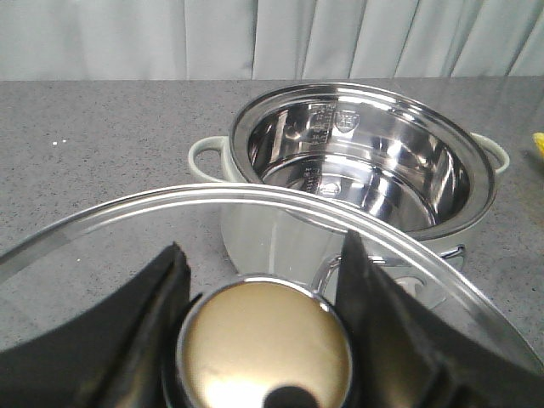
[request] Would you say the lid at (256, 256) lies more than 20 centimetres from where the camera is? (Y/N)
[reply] Y
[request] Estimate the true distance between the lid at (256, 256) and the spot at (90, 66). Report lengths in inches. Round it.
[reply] 20
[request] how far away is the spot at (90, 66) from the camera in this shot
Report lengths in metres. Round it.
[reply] 0.69
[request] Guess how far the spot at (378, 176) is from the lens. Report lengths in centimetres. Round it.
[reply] 48
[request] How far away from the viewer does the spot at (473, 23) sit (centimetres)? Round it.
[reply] 78
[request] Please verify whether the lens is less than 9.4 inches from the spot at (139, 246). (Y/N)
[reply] N
